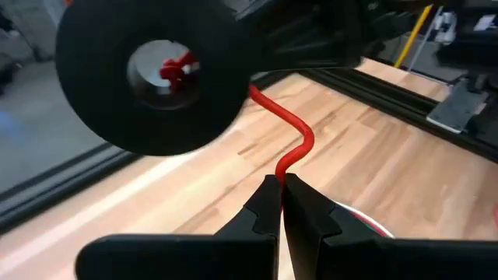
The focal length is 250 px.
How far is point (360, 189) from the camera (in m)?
0.35
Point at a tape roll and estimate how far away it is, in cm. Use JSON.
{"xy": [106, 27], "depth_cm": 8.1}
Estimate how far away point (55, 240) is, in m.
0.30
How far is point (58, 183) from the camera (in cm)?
33.7
